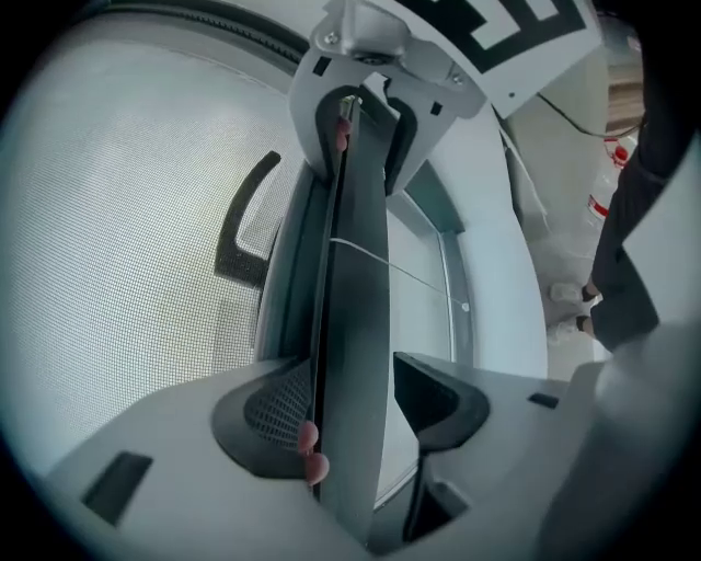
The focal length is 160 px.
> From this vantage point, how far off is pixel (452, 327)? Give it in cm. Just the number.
60.2
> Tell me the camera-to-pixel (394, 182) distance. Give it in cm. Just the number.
13.7
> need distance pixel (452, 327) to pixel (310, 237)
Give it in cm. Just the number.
70.2
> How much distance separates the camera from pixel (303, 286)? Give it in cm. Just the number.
10.3
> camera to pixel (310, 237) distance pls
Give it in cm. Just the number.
11.1
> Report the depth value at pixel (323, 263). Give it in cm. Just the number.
11.1
